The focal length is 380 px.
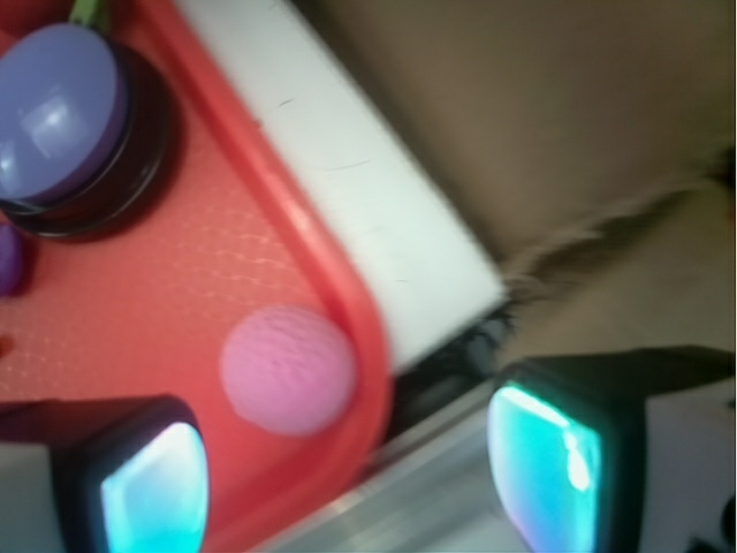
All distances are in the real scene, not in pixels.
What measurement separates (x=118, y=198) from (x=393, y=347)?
115mm

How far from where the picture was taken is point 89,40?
0.377 ft

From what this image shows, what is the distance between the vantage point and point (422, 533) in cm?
13.5

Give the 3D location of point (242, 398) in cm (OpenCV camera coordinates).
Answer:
(-3.2, 3.4, 11.2)

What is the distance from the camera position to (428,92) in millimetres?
132

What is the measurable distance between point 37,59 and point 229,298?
105mm

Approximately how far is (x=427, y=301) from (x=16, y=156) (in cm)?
15.1

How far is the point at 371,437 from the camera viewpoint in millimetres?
123

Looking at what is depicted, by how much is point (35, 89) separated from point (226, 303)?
9.7 cm

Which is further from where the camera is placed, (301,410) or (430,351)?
(430,351)

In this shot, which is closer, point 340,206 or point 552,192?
point 552,192

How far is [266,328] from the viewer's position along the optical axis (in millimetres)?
112

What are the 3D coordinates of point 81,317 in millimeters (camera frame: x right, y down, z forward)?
(-106, 14, 143)

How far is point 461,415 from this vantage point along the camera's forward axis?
0.140 metres

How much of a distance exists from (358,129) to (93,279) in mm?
121

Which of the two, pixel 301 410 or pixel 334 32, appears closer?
pixel 301 410

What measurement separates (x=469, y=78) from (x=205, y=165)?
0.101m

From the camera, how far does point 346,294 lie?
12.6 centimetres

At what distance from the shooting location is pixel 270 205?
0.450ft

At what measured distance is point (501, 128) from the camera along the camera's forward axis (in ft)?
0.375

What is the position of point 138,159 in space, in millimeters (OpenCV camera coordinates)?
(-75, -44, 132)
